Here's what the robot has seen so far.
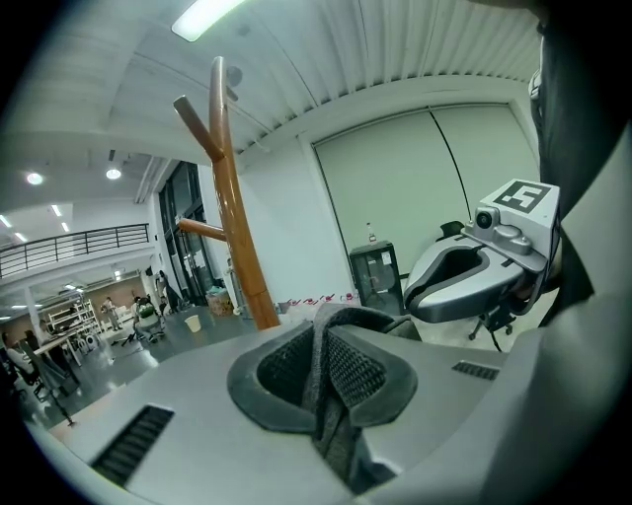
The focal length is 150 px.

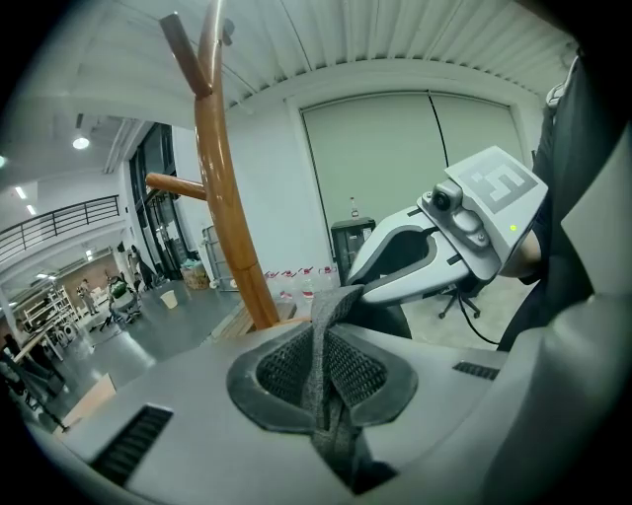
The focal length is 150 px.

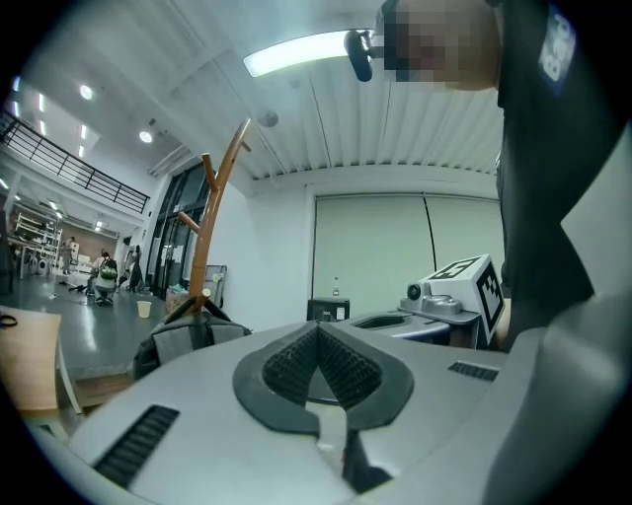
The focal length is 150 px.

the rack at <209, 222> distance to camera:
0.3 m
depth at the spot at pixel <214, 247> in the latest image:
2.4 m
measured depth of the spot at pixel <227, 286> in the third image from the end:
2.5 m
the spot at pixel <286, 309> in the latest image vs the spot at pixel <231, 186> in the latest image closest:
the spot at pixel <286, 309> in the latest image
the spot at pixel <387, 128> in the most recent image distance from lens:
1.4 m
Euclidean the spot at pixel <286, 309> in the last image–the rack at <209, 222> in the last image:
1.8 m
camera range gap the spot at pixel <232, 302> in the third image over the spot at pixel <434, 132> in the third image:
0.8 m
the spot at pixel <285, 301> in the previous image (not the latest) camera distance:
2.1 m
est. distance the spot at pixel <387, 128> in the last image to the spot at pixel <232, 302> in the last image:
3.2 m
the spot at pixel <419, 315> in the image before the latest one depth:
1.3 m
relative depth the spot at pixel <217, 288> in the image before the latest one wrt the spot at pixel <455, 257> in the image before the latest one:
2.2 m
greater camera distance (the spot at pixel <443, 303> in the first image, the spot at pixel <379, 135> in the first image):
the spot at pixel <379, 135> in the first image
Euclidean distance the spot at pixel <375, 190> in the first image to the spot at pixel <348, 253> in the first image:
0.9 m
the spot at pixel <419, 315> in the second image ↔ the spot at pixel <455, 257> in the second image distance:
1.7 m
